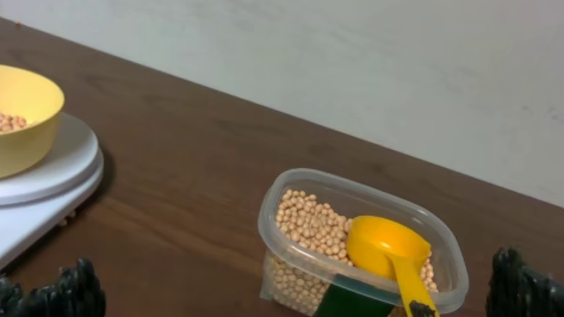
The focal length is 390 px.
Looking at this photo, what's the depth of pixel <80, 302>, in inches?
3.5 in
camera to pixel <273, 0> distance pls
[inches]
21.9 in
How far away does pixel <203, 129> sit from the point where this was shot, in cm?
50.7 cm
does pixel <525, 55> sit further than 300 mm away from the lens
yes
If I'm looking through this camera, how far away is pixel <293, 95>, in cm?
62.1 cm
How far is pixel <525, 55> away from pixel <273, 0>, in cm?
37.5 cm
